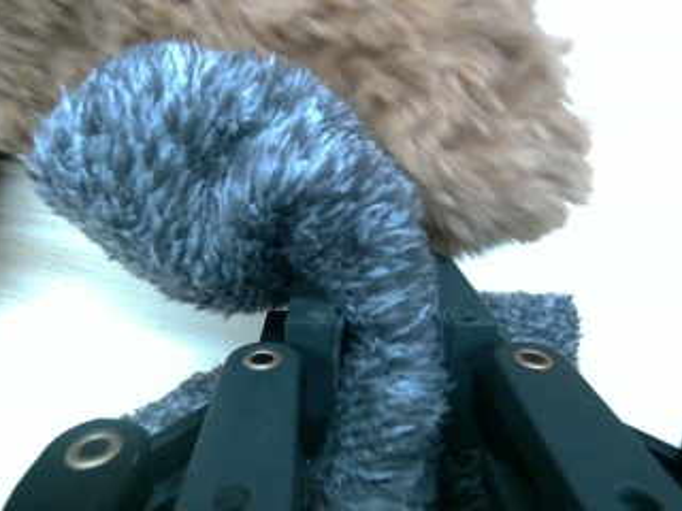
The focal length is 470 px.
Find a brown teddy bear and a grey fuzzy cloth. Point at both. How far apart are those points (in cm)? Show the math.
Brown teddy bear: at (444, 69), depth ≈ 8.7 cm
Grey fuzzy cloth: at (205, 160), depth ≈ 7.8 cm
Offset across the image ≈ 4.6 cm
Depth offset = 8.7 - 7.8 = 0.9 cm
Straight-line distance = √(offset across the image² + depth offset²) = √(4.6² + 0.9²) = 4.7 cm
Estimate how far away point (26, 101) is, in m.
0.125
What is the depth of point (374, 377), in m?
0.076
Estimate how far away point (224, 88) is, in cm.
7.6
